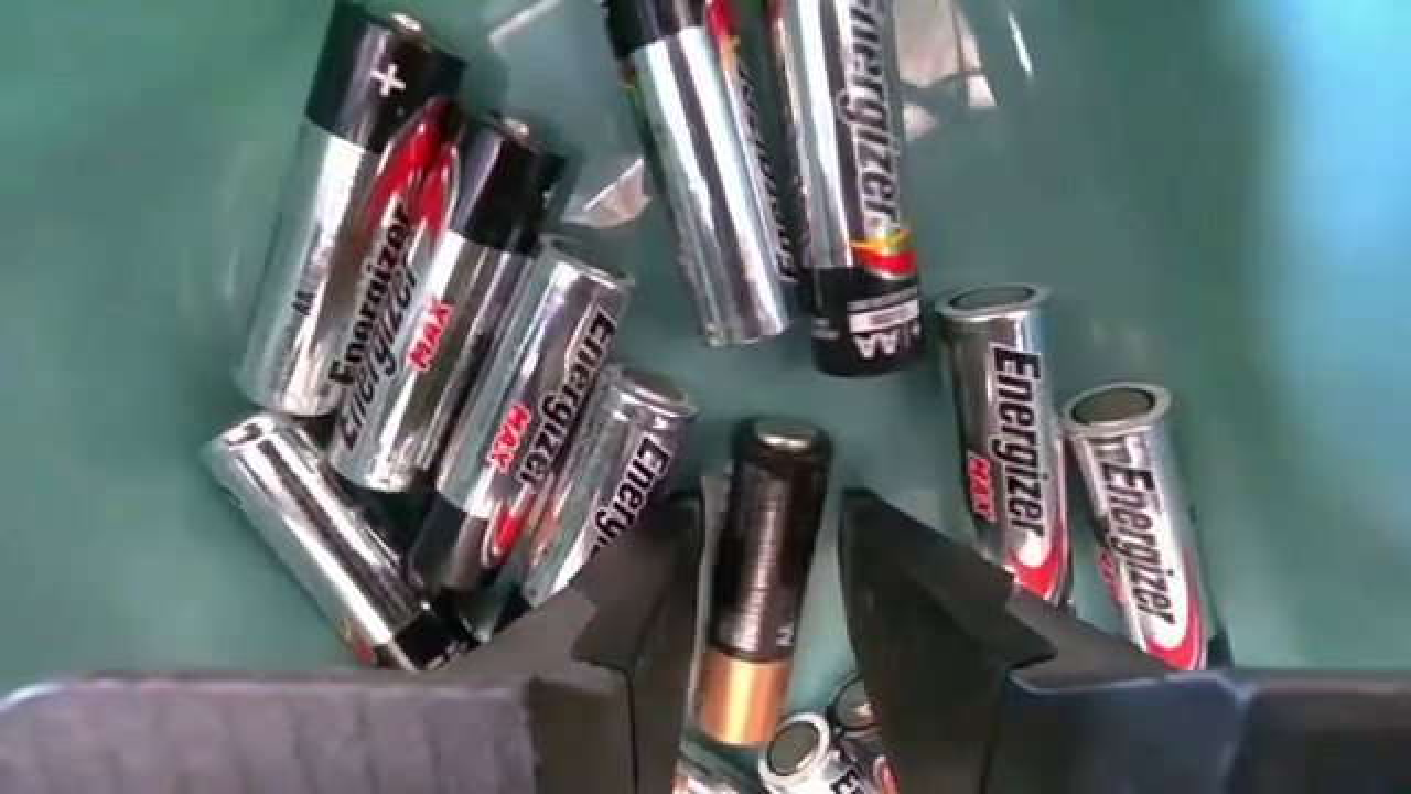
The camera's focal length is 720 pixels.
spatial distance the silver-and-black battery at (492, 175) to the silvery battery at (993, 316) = 6 cm
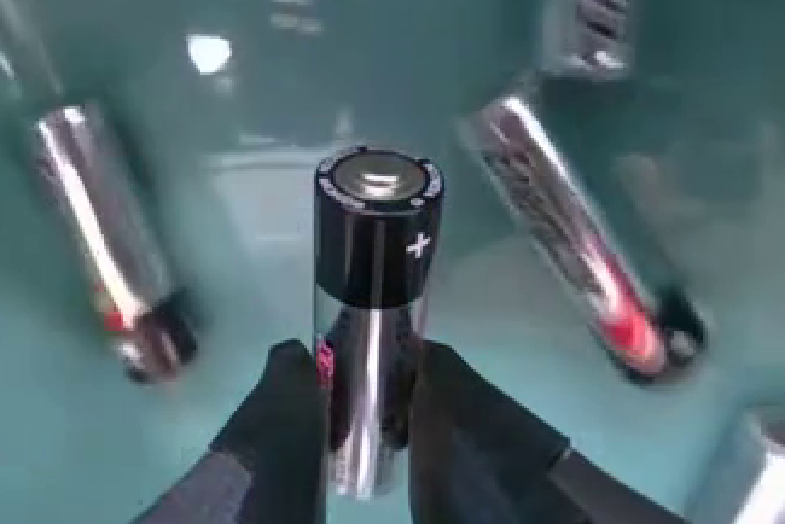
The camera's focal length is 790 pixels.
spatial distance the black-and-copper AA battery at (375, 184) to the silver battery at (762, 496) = 10 cm
